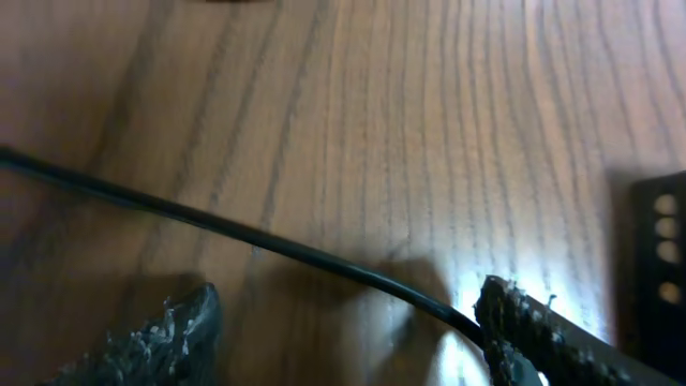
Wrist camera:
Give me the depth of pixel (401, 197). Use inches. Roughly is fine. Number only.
4
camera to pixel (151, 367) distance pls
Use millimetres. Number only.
66
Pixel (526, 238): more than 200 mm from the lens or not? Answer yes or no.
No
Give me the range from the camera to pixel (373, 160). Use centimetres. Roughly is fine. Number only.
11
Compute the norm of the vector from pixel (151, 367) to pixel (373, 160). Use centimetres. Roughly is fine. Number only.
8
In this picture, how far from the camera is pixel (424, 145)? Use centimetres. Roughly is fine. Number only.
11
